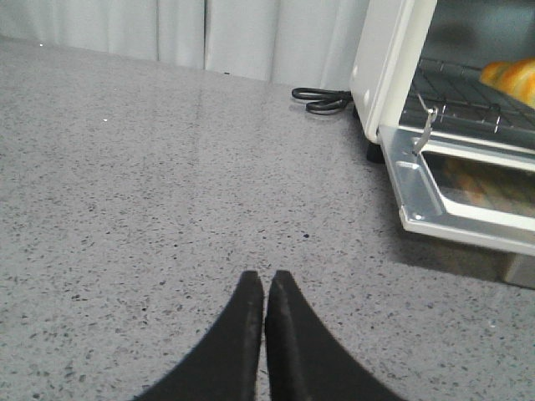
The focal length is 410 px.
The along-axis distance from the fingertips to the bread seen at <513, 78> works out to 29.0 centimetres.
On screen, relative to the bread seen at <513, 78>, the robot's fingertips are lower.
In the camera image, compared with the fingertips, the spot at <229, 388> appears lower.
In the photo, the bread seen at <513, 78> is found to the right of the gripper.
